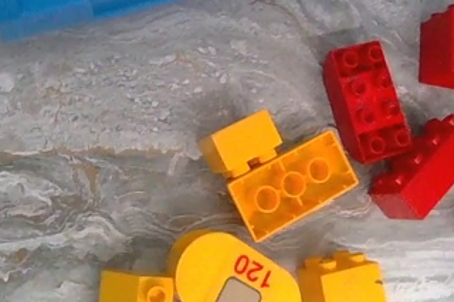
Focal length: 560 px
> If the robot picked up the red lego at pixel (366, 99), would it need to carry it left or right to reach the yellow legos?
Left.
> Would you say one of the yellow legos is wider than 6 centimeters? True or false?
False.
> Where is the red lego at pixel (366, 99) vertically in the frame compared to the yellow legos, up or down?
Up.
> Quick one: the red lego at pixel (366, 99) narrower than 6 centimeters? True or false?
True.
